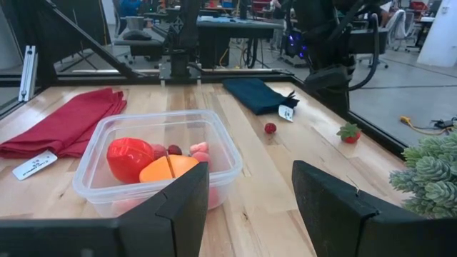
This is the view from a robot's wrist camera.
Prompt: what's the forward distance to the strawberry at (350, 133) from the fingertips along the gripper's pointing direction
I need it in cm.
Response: About 31.5 cm, forward only.

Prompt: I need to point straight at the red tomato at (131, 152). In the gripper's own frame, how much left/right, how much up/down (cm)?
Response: In the end effector's frame, pointing the fingers straight at the red tomato at (131, 152) calls for a shift of 13.5 cm left and 7.3 cm down.

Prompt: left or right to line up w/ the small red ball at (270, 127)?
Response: I'm going with right.

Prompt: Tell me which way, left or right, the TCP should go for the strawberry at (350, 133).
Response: Going by the photo, right.

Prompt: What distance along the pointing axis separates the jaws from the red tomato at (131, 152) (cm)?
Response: Something like 16.6 cm.

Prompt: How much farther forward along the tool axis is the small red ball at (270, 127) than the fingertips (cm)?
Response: 33.2 cm more.

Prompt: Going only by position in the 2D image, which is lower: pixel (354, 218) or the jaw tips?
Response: In the 2D image, pixel (354, 218) appears lower than the jaw tips.

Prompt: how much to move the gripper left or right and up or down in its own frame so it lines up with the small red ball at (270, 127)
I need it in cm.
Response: The gripper should go 6.9 cm right and 10.0 cm down.

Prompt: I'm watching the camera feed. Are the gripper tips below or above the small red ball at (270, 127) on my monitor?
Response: In the image, the gripper tips are below the small red ball at (270, 127).

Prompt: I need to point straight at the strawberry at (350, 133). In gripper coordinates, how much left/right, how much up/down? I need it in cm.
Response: To center the strawberry at (350, 133) on the tool axis, the gripper moves 22.0 cm right and 10.6 cm down.

